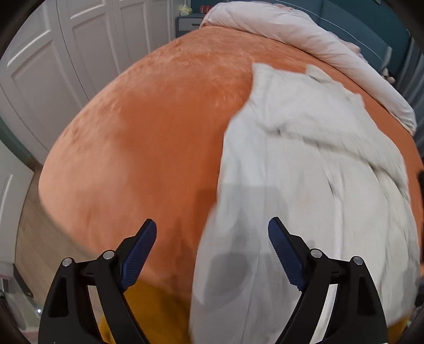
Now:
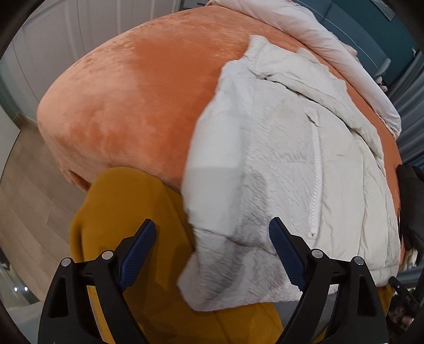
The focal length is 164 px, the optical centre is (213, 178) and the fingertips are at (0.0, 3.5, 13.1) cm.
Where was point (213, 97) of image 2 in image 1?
[217, 185]
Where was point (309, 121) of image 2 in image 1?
[332, 196]
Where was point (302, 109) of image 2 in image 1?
[324, 174]
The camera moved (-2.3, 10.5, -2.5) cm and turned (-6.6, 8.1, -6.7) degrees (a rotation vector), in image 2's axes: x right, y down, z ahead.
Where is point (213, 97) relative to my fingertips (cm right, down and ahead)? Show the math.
Same point in image 1: (217, 185)
Lens distortion: too large to triangulate
Depth ≈ 23.2 cm
Right of the camera ≈ 0.0 cm
Down from the camera ≈ -12.6 cm
From the fingertips = (right, down, depth) − fingertips = (0.0, -12.6, 23.2) − (0.0, 3.5, 13.1) = (0.0, -16.1, 10.1) cm
Between the fingers? no
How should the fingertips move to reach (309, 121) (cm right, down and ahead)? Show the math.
Same point in image 1: (332, 196)
Lens distortion: too large to triangulate
Depth ≈ 20.7 cm
Right of the camera ≈ 14.5 cm
Down from the camera ≈ -8.6 cm
From the fingertips = (right, down, depth) − fingertips = (14.5, -8.6, 20.7) − (0.0, 3.5, 13.1) = (14.5, -12.1, 7.6) cm
Between the fingers? no
